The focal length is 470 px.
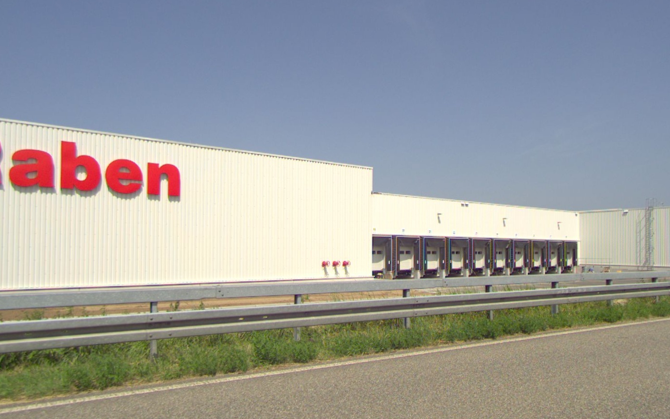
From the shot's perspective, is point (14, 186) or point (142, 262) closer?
point (14, 186)

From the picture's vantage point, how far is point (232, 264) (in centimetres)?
2726

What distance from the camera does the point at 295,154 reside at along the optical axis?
30.2 metres

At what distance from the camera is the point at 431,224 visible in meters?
53.1

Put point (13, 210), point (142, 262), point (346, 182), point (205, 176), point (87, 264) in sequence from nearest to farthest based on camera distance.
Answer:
point (13, 210) < point (87, 264) < point (142, 262) < point (205, 176) < point (346, 182)

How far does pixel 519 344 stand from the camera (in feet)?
22.6

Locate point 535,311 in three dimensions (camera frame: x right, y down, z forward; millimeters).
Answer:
(4079, 2005, 9693)

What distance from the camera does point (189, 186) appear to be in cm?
2602

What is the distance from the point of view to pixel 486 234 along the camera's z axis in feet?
191

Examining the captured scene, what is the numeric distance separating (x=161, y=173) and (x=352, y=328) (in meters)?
20.4

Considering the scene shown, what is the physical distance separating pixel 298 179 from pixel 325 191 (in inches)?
88.1

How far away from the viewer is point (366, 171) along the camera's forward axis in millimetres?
33526

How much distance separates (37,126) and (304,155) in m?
14.8

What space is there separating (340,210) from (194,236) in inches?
402

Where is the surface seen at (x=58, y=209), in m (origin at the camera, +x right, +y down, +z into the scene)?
(-13.14, -0.02, 22.26)

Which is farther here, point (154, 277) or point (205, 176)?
point (205, 176)

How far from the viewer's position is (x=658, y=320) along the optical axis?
9.13 meters

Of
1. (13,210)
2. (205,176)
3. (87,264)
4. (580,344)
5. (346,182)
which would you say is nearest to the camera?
(580,344)

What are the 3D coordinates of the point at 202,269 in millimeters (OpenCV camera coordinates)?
(-7362, 3231, 26136)

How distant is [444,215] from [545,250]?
19746 millimetres

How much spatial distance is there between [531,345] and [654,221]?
68.3 m

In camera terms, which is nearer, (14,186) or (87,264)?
(14,186)

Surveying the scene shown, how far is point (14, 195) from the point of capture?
2123 cm
